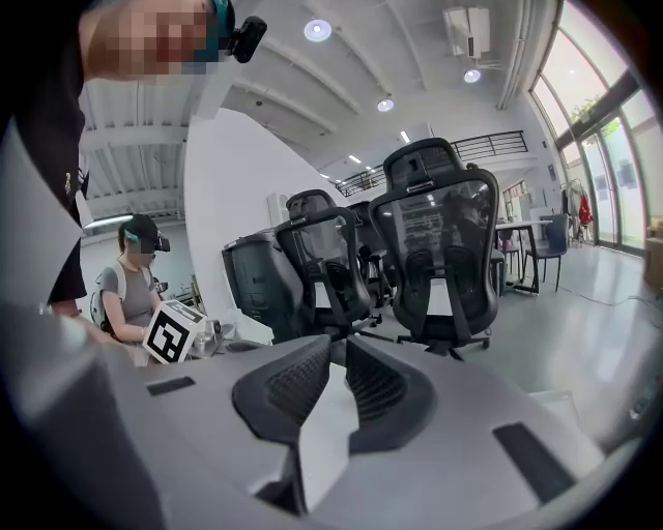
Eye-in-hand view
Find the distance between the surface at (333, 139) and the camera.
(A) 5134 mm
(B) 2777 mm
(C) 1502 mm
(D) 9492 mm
A
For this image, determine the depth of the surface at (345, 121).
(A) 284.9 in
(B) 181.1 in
B
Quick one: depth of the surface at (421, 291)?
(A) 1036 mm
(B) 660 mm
B
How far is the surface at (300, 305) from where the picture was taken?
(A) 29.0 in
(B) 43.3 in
B
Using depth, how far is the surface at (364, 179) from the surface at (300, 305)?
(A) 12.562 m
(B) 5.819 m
B
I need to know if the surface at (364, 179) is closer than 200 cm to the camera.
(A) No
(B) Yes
A
